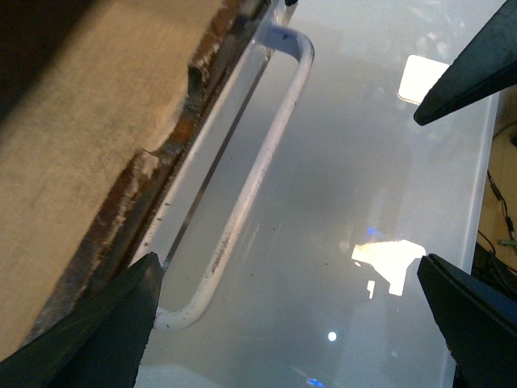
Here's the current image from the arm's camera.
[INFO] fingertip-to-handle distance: 13.5 centimeters
